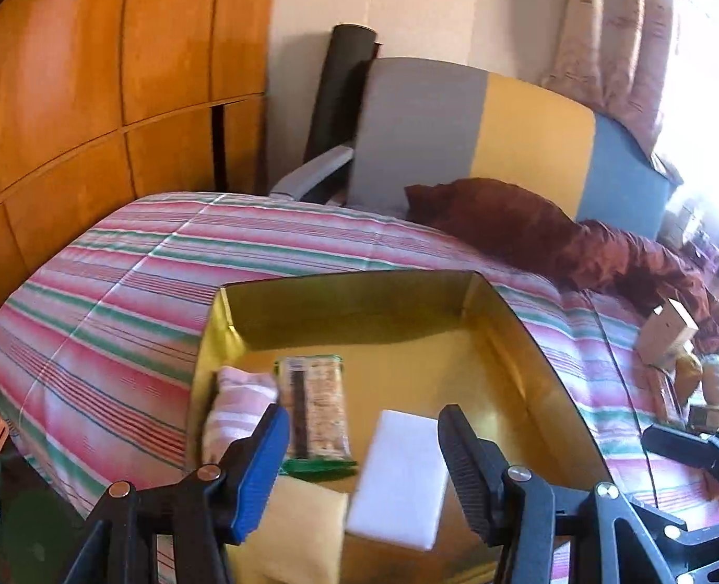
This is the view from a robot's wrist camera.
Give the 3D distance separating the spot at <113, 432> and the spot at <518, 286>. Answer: 49.6 cm
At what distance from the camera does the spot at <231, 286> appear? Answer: 28.3 cm
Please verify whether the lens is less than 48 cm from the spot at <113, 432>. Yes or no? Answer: Yes
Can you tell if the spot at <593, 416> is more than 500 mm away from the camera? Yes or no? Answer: No
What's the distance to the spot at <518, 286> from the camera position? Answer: 40.8 cm
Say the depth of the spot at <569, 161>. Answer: 78.7 cm
